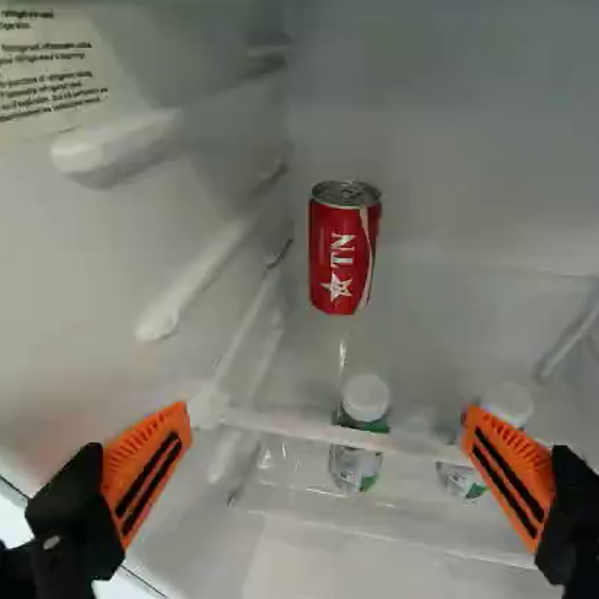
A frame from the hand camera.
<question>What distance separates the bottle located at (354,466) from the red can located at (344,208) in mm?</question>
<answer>237 mm</answer>
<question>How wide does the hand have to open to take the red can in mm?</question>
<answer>53 mm</answer>
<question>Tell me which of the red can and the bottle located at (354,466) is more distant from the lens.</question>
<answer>the bottle</answer>
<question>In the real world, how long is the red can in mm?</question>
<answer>108 mm</answer>
